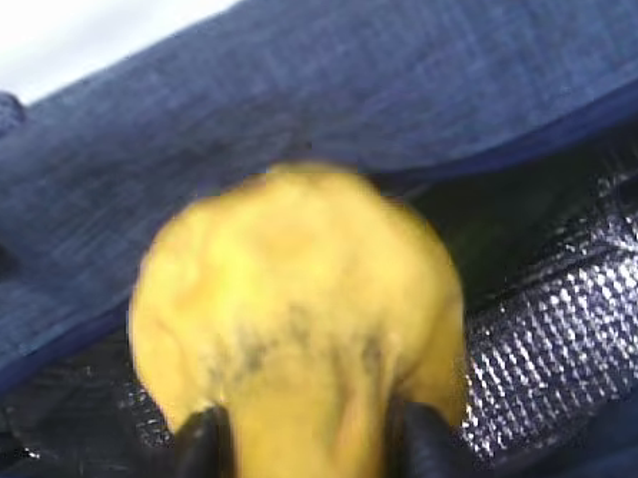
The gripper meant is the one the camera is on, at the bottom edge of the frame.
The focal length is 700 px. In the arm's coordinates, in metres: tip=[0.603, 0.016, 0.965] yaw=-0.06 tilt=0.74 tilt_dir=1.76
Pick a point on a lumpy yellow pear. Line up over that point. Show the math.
Lumpy yellow pear: at (283, 304)
Spot straight below the gripper: (308, 454)
Gap right in the image ≈ 0.001 m
Gap up in the image ≈ 0.020 m
Image right, in the arm's axes = (cos(yaw), sin(yaw)) = (cos(-0.06), sin(-0.06)) = (0.998, -0.060)
Image up, in the arm's axes = (-sin(yaw), cos(yaw)) = (0.060, 0.998)
Move = gap right × image right + gap up × image up = 0.001 × (0.998, -0.060) + 0.020 × (0.060, 0.998) = (0.002, 0.020) m
Goal = tip + move = (0.603, 0.016) + (0.002, 0.020) = (0.605, 0.036) m
Length of the move = √(0.002² + 0.020²) = 0.02010 m
Already lined up (within 0.02 m)? 0.02010 ≥ 0.02, so no
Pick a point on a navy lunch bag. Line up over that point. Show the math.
Navy lunch bag: at (356, 75)
Spot straight below the gripper: (308, 454)
Gap right in the image ≈ 0.013 m
Gap up in the image ≈ 0.059 m
Image right, in the arm's axes = (cos(yaw), sin(yaw)) = (cos(-0.06), sin(-0.06)) = (0.998, -0.060)
Image up, in the arm's axes = (-sin(yaw), cos(yaw)) = (0.060, 0.998)
Move = gap right × image right + gap up × image up = 0.013 × (0.998, -0.060) + 0.059 × (0.060, 0.998) = (0.017, 0.058) m
Goal = tip + move = (0.603, 0.016) + (0.017, 0.058) = (0.620, 0.074) m
Length of the move = √(0.017² + 0.058²) = 0.060 m
Already lined up (within 0.02 m)? 0.060 ≥ 0.02, so no
